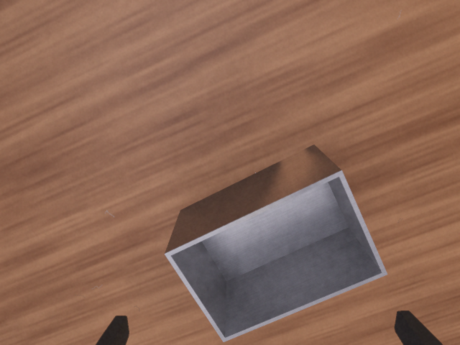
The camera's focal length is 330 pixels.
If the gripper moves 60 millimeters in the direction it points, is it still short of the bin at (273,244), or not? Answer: Yes
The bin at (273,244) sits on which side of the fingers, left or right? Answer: Going by the photo, right.
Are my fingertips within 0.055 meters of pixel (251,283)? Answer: No
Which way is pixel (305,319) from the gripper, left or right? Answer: From what I can see, right.
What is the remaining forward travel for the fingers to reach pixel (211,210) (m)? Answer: Something like 0.075 meters.
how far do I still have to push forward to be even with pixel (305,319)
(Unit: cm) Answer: 10.0 centimeters from the fingertips.
